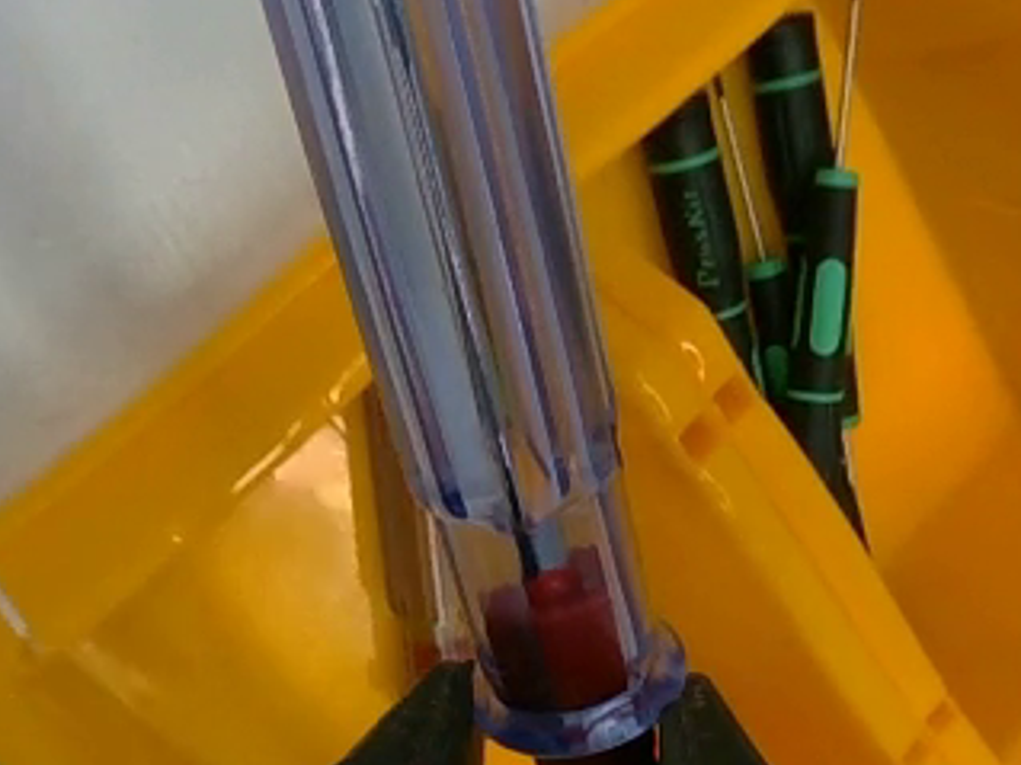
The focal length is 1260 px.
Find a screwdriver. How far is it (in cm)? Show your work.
Location: (433, 225)
Edge pixels: (367, 347), (590, 291)
Size in the image = sqrt((590 - 367)^2 + (347 - 291)^2) = 230 px
True size ≈ 2.2 cm
Distance from the camera = focal length * true size / size in the image = 1260 * 2.2 / 230 = 12.1 cm
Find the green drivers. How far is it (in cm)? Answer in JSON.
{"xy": [769, 257], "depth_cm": 28.6}
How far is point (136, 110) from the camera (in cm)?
22.3
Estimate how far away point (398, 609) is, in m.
0.264
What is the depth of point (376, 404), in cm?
25.4
